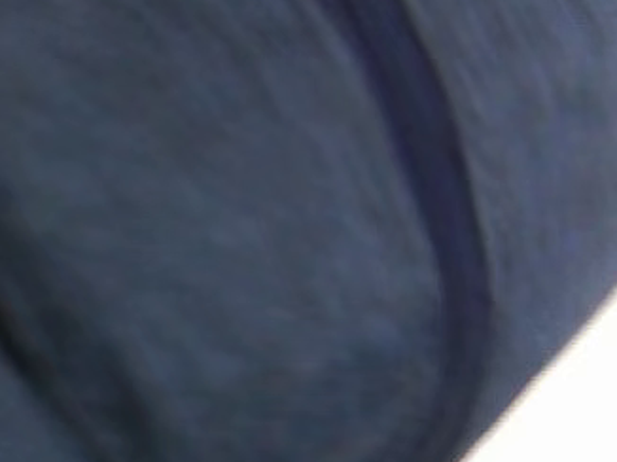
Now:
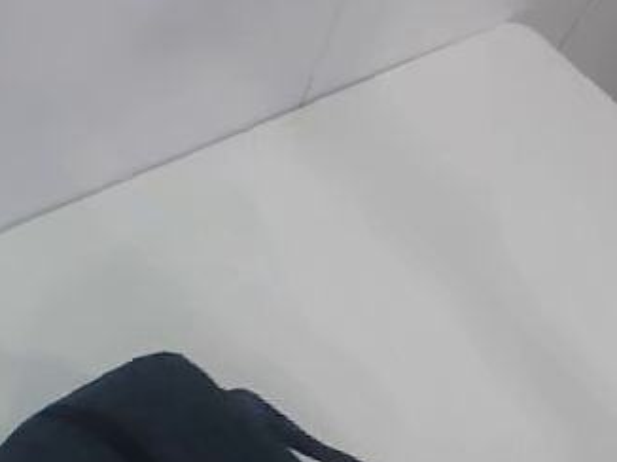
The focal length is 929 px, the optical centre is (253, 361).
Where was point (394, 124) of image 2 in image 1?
out of view
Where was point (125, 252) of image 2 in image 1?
out of view
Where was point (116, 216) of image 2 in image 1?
out of view
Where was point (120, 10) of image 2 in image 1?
out of view
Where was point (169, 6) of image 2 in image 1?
out of view
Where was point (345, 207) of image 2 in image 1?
out of view
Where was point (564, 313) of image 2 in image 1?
out of view
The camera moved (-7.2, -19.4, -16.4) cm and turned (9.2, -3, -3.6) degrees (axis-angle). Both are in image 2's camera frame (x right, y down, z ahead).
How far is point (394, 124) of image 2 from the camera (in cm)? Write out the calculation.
Same point in image 1: out of view, so can't triangulate
Estimated depth ≈ 81.1 cm
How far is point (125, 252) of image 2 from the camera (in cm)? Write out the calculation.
Same point in image 1: out of view, so can't triangulate
Estimated depth ≈ 66.7 cm
